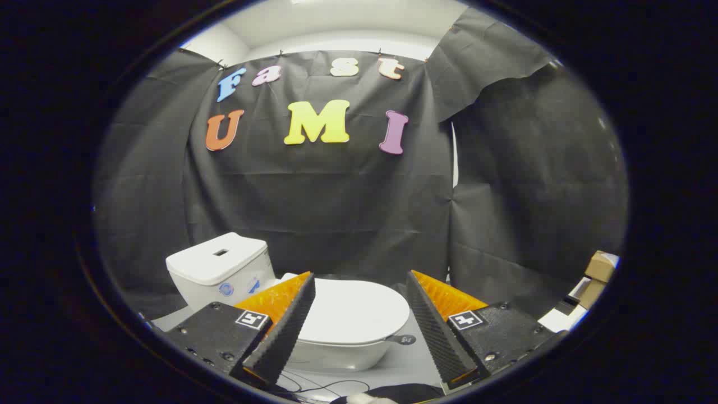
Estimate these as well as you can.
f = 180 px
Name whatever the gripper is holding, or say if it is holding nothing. It is holding nothing
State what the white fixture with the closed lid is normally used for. Going to the bathroom
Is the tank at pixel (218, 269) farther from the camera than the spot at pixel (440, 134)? No
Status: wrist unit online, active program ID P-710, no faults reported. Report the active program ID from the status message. P-710
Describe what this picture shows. A fisheye view shows a two-fingered gripper in front of a white toilet, with black cloth hung behind it and colourful letters spelling "Fast UMI".
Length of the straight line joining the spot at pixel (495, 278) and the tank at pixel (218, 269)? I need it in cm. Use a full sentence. Taking depth into account, the spot at pixel (495, 278) and the tank at pixel (218, 269) are 104.4 centimetres apart.
